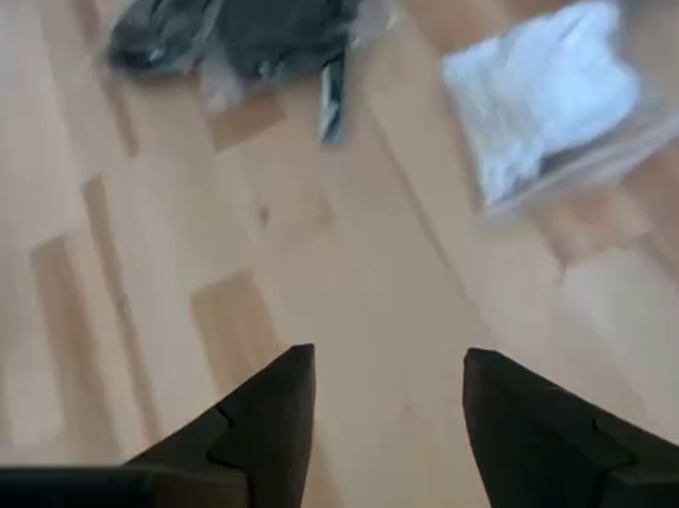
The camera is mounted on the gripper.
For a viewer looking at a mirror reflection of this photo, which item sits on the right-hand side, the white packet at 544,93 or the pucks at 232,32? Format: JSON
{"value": "the pucks"}
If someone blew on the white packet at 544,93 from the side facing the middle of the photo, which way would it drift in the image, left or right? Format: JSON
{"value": "right"}
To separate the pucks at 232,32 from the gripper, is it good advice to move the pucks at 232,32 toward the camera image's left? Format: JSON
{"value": "yes"}
